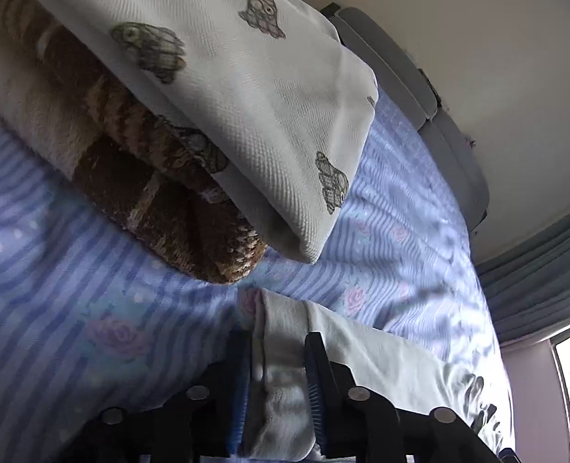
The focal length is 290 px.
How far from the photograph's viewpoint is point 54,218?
72 millimetres

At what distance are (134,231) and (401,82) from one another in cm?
188.0

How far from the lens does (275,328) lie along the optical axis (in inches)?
4.47

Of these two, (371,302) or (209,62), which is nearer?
(209,62)

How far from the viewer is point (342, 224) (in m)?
0.20

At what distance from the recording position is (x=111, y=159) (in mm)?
76

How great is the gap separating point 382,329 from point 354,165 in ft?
0.42

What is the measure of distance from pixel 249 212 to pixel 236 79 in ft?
0.11

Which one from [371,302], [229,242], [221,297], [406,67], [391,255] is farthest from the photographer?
[406,67]

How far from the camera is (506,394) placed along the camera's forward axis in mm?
673

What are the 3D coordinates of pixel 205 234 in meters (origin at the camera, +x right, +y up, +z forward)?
(-0.025, 0.000, 0.086)

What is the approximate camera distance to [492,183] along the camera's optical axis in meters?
1.94

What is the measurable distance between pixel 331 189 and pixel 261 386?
75mm

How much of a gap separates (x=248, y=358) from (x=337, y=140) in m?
0.08

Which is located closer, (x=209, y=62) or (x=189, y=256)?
(x=209, y=62)

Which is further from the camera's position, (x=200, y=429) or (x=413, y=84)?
(x=413, y=84)

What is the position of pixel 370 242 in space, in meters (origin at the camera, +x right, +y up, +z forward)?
(0.069, -0.008, 0.222)

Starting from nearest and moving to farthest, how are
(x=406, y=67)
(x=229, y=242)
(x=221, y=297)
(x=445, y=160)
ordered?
(x=229, y=242) → (x=221, y=297) → (x=406, y=67) → (x=445, y=160)

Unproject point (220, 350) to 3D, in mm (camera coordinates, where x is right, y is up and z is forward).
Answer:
(-24, -43, 96)

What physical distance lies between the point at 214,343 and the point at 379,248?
17.2 centimetres

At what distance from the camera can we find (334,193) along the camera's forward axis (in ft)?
0.26

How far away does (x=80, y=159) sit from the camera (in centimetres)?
7.3

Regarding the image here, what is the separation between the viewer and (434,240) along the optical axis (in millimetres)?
440
